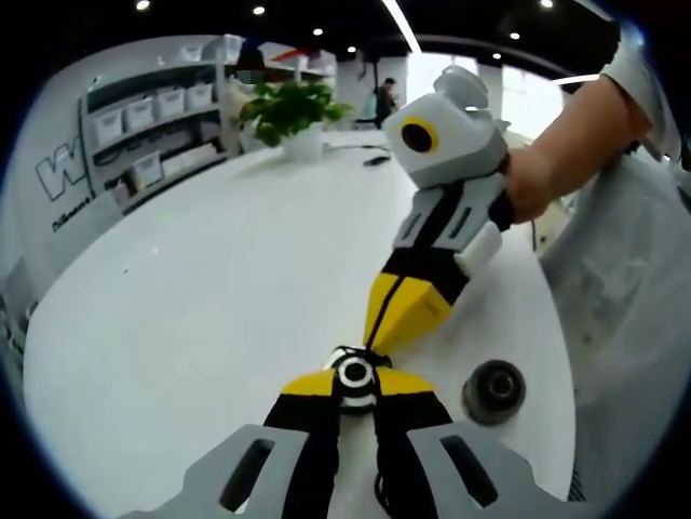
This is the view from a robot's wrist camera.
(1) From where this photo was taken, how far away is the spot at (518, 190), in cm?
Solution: approx. 12.9 centimetres
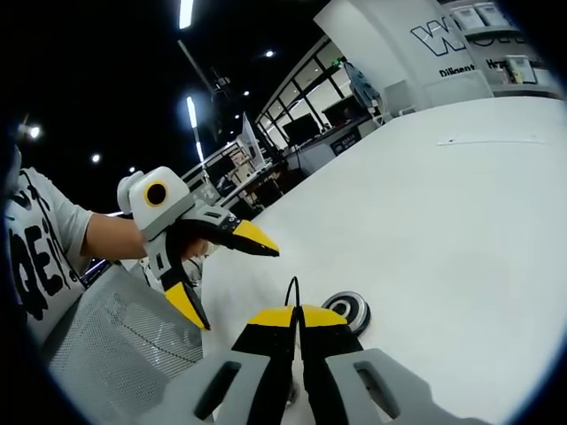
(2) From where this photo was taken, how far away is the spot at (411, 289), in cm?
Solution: approx. 12.5 centimetres
